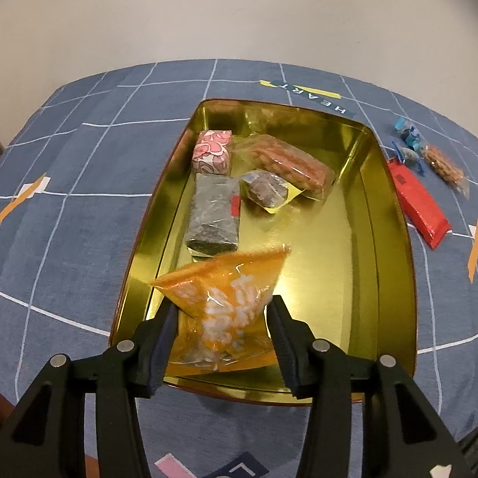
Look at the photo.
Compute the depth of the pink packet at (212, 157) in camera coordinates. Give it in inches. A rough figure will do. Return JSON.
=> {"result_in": 8}
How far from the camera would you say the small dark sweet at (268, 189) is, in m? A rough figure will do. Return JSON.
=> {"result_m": 0.17}
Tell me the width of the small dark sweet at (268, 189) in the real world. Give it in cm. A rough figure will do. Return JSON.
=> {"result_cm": 4}
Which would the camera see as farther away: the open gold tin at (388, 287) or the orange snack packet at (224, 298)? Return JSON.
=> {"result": "open gold tin"}
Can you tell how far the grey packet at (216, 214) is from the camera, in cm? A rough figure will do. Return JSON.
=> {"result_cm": 16}
